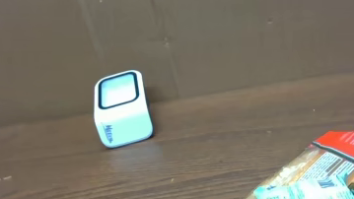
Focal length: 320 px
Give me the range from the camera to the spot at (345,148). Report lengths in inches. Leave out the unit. 12.8
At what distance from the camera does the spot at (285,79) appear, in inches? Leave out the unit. 24.0
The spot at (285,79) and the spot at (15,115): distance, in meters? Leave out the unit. 0.644
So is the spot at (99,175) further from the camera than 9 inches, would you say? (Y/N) Y
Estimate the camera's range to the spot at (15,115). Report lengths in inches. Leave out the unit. 31.3
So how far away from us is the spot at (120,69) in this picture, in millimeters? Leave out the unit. 674
